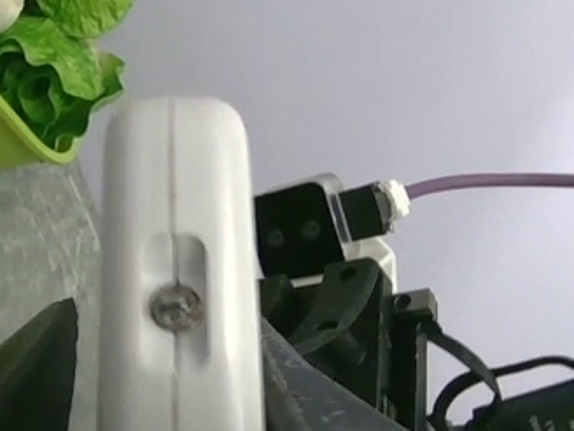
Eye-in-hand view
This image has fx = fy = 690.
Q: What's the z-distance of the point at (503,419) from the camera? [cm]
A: Close to 28.7 cm.
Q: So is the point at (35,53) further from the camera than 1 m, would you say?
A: No
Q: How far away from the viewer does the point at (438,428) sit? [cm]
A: The camera is 33.9 cm from the point at (438,428).
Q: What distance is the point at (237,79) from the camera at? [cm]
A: 78.1 cm.
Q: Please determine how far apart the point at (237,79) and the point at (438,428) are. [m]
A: Straight line: 0.527 m.
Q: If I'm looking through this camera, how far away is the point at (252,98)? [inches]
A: Somewhere near 30.7 in.
